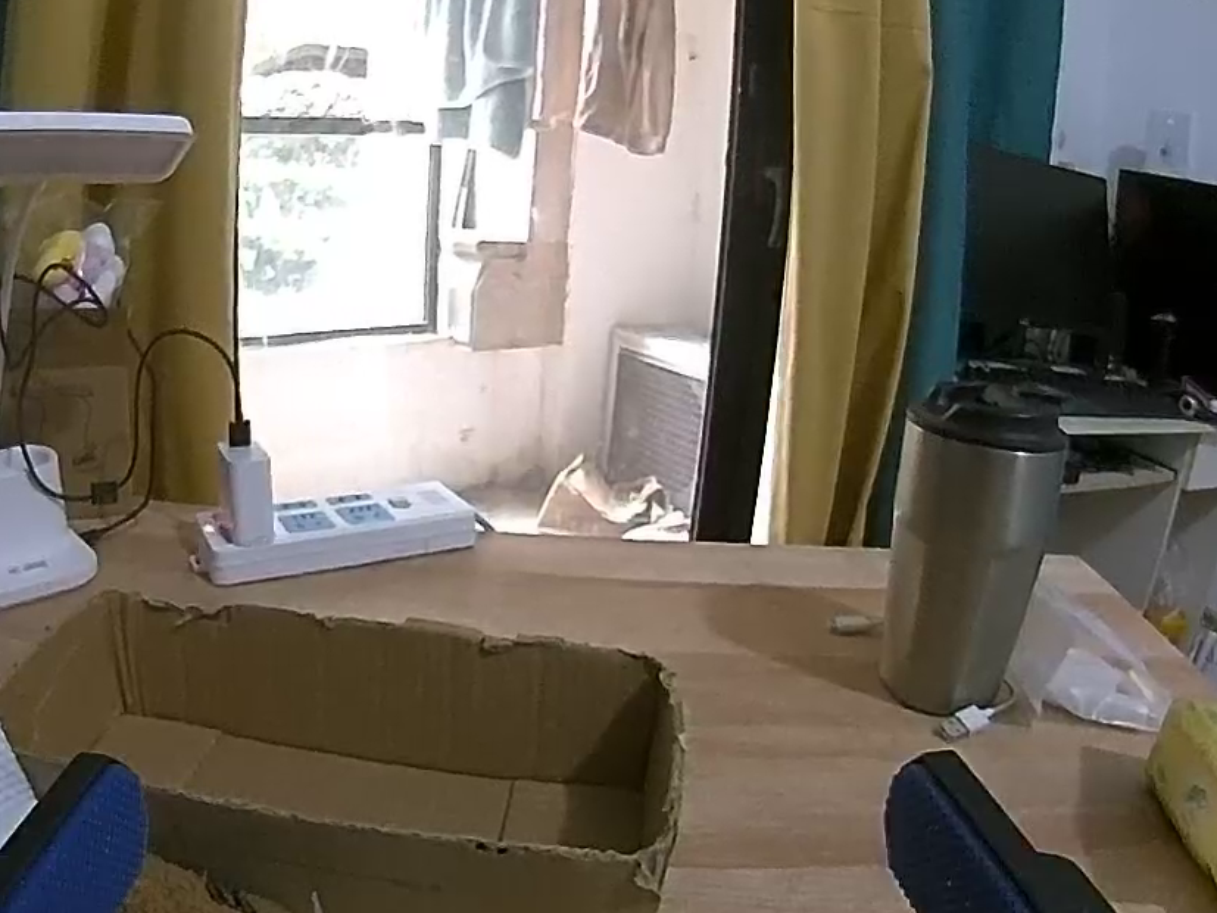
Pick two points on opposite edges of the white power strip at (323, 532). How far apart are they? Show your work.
Physical size ≈ 19.0 cm
Edges: (200, 551), (474, 510)
Size in the image = √((474 − 200)² + (551 − 510)²) = 277 px
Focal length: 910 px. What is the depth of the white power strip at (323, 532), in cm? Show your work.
Depth = focal length × physical size / size in the image = 910 × 19.0 / 277 = 62.4 cm
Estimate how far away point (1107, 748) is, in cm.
39.2
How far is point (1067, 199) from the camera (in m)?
1.442
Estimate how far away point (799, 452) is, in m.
1.098
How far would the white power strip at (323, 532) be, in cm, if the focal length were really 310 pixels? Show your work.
Depth = focal length × physical size / size in the image = 310 × 19.0 / 277 = 21.3 cm
